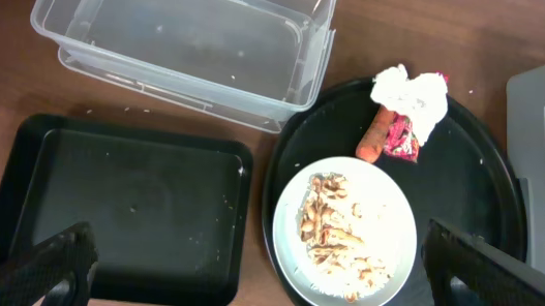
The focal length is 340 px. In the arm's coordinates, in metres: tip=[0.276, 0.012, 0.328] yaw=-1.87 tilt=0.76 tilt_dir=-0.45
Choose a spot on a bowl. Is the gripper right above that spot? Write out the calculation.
Bowl: pixel (377, 186)
Going straight down, the gripper lands at: (222, 225)
Gap right in the picture ≈ 0.205 m
Gap up in the picture ≈ 0.052 m
Picture right, in the arm's axes = (cos(yaw), sin(yaw)) = (cos(-1.87), sin(-1.87)) = (-0.295, -0.956)
Picture up, in the arm's axes = (-sin(yaw), cos(yaw)) = (0.956, -0.295)
Move = gap right * picture right + gap up * picture up = 0.205 * (-0.295, -0.956) + 0.052 * (0.956, -0.295) = (-0.011, -0.211) m
New position = tip + move = (0.276, 0.012) + (-0.011, -0.211) = (0.265, -0.199) m
Length of the move = sqrt((-0.011)^2 + (-0.211)^2) = 0.211 m
Lined up (within 0.02 m)? 0.211 >= 0.02, so no
